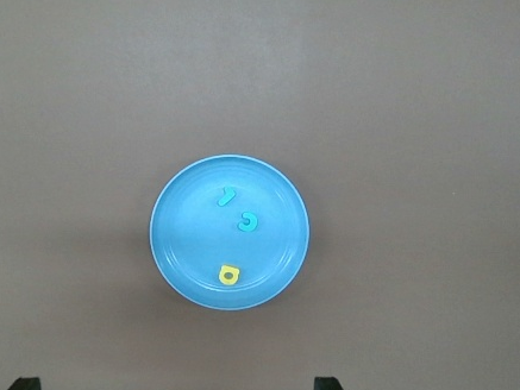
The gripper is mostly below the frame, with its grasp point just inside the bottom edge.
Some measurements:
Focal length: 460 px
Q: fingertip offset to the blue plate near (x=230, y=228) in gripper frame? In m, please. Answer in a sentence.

To bring the fingertips to the blue plate near (x=230, y=228), the gripper must move 0.037 metres right, 0.005 metres up and 0.429 metres forward.

